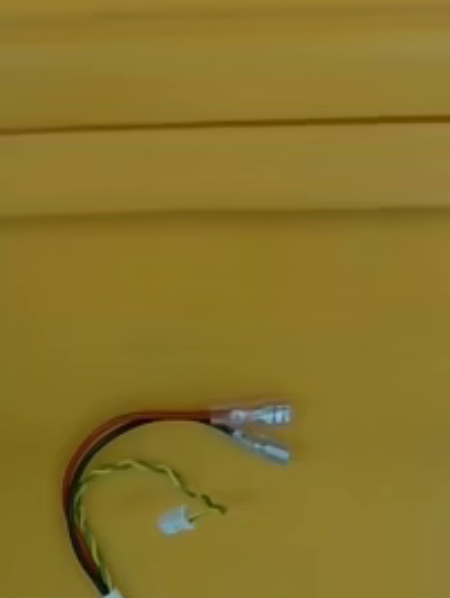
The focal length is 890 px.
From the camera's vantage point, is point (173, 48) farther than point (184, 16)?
No

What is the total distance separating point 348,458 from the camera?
24.4 centimetres

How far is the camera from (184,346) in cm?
23.4

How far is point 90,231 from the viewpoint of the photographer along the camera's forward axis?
225 mm

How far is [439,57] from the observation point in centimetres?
15.2

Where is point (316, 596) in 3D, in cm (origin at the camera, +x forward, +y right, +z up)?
(25.6, 2.6, -8.3)

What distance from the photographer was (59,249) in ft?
0.742

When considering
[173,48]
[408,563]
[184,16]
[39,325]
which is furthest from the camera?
[408,563]

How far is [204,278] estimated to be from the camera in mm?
229

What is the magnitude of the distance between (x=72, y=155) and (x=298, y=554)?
0.144 meters

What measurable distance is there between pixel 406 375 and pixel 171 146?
110mm

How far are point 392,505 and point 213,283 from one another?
80 millimetres

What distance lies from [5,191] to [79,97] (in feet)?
0.071

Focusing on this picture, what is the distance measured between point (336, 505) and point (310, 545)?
1.4 centimetres

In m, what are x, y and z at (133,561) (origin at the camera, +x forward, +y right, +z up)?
(0.252, -0.026, -0.073)

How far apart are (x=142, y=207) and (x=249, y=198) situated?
0.019 metres

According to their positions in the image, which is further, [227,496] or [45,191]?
[227,496]

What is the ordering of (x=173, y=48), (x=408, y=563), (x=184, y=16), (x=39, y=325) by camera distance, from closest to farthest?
1. (x=173, y=48)
2. (x=184, y=16)
3. (x=39, y=325)
4. (x=408, y=563)

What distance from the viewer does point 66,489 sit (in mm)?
245

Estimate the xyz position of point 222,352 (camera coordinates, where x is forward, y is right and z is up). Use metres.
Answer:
(0.235, -0.001, -0.014)

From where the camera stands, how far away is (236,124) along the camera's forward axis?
155mm

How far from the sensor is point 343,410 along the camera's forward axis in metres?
0.240

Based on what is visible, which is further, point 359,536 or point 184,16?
point 359,536
